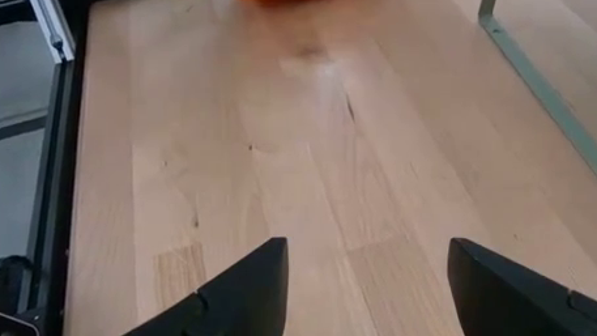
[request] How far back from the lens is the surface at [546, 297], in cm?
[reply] Approximately 6.8 cm.
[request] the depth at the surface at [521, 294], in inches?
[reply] I'd estimate 2.7 in.
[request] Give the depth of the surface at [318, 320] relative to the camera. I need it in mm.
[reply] Maybe 248 mm.
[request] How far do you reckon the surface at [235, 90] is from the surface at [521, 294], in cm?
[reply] That's roughly 34.6 cm.
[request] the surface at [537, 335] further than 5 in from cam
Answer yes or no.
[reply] no
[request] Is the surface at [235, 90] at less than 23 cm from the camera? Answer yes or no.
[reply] no
